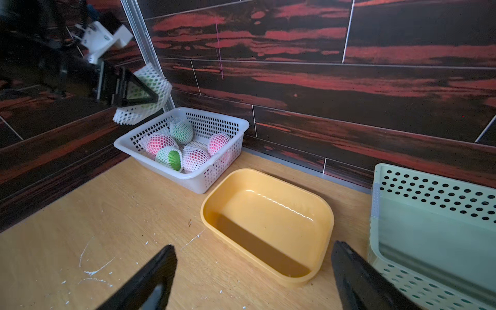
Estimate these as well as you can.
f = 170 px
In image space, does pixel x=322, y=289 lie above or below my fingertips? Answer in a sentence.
Pixel x=322, y=289 appears below the fingertips in the picture.

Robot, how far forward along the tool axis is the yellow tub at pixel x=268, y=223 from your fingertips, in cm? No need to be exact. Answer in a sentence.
Along the tool axis, the yellow tub at pixel x=268, y=223 sits beyond the tool tip by 21 cm.

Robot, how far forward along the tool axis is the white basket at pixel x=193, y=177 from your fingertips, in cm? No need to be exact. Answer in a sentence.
Along the tool axis, the white basket at pixel x=193, y=177 sits beyond the tool tip by 25 cm.

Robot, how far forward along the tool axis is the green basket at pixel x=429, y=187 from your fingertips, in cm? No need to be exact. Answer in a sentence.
Along the tool axis, the green basket at pixel x=429, y=187 sits beyond the tool tip by 22 cm.

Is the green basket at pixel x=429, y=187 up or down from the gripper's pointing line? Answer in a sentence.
In the end effector's frame, the vertical direction toward the green basket at pixel x=429, y=187 is down.

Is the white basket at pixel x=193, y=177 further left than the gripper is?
Yes.

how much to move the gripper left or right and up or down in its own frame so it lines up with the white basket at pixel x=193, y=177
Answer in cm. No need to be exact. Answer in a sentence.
To line the gripper up with the white basket at pixel x=193, y=177 in its own frame, it should move 13 cm left and 12 cm down.

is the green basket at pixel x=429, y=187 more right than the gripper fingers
Yes.

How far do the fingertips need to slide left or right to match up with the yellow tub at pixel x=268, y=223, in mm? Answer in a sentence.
To line the gripper up with the yellow tub at pixel x=268, y=223, it needs to move 35 mm right.

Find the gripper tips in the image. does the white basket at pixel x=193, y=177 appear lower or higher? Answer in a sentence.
In the image, the white basket at pixel x=193, y=177 appears higher than the gripper tips.

